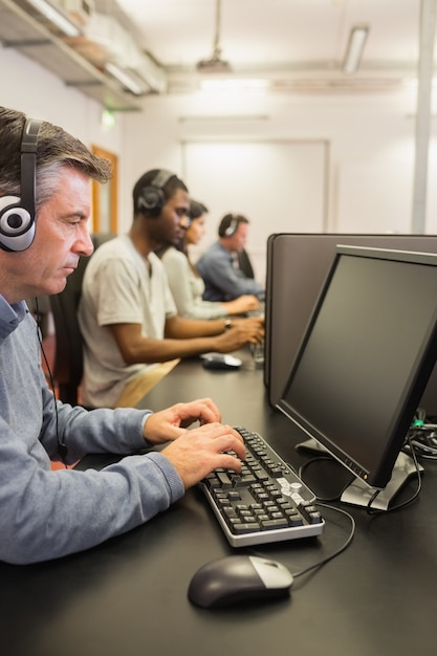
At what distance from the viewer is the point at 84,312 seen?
83.8 inches

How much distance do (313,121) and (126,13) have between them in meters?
2.78

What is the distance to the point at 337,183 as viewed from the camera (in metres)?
6.99

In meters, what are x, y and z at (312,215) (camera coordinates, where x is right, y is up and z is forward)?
(1.09, 1.30, 7.04)

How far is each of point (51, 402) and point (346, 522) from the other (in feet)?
1.93

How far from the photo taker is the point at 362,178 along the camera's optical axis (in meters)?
6.94

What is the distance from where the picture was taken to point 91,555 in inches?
27.8

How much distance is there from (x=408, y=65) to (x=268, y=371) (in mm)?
5969

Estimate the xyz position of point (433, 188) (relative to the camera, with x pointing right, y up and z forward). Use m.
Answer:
(2.45, 1.60, 6.97)

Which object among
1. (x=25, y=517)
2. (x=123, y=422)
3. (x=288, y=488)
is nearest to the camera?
(x=25, y=517)

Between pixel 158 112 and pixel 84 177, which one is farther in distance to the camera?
pixel 158 112

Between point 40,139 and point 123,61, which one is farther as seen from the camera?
point 123,61

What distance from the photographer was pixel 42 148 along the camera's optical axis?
82 centimetres

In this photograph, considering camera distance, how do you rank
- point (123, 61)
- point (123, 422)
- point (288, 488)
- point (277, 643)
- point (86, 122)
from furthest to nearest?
point (86, 122) → point (123, 61) → point (123, 422) → point (288, 488) → point (277, 643)

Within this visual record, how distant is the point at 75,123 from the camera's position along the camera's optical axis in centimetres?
603

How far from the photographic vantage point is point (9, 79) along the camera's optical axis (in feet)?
15.4

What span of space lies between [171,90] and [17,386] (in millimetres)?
6637

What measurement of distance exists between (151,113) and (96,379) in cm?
583

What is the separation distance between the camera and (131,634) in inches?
22.5

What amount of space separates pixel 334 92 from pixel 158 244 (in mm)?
5342

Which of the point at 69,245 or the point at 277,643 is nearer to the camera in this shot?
the point at 277,643

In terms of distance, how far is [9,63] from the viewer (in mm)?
4699

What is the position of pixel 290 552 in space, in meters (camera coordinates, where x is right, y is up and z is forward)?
(0.08, -0.26, 0.71)
